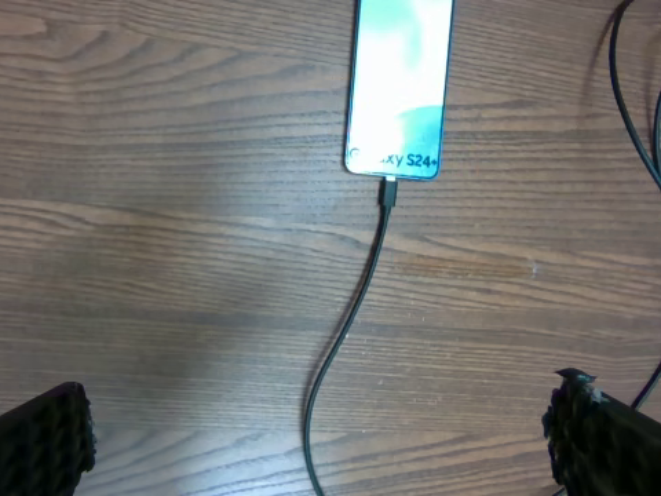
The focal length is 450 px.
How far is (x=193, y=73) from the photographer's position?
0.315 metres

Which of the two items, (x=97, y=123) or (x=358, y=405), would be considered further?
(x=358, y=405)

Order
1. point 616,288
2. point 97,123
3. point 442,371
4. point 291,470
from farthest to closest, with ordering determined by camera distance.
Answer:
1. point 616,288
2. point 442,371
3. point 291,470
4. point 97,123

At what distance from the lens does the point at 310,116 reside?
33.6cm

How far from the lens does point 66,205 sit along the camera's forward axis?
301 mm

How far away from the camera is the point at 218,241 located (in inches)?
12.82

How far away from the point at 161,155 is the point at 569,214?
33.5 cm

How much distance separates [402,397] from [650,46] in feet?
1.209

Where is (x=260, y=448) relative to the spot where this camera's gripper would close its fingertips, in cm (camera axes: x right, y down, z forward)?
(-4.8, 12.2, 24.9)

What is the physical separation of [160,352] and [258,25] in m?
0.249

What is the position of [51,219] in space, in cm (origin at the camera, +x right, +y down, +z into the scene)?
(-19.4, -2.0, 29.9)

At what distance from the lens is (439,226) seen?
365 millimetres

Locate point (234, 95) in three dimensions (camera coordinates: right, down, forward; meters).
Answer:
(-0.070, -0.111, 0.322)

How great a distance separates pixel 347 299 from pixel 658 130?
30.8cm

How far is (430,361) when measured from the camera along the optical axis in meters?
0.371

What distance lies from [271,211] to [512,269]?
0.679 ft

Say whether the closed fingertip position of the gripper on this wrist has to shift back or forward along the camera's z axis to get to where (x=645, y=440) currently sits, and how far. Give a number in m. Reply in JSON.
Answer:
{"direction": "back", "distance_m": 0.023}

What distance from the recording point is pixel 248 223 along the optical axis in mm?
330

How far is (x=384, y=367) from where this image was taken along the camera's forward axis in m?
0.362

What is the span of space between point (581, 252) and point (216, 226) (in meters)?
0.309

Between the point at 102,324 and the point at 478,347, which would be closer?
the point at 102,324

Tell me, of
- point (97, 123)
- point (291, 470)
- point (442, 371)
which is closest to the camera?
point (97, 123)

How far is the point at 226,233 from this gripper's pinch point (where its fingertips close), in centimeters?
24.6

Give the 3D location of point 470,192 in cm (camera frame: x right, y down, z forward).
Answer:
(11.2, -4.5, 36.9)

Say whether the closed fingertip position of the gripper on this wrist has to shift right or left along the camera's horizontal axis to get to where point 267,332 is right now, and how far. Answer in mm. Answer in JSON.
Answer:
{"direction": "left", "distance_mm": 42}

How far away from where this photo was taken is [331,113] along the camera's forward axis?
0.339 m

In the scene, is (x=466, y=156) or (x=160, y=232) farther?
(x=466, y=156)
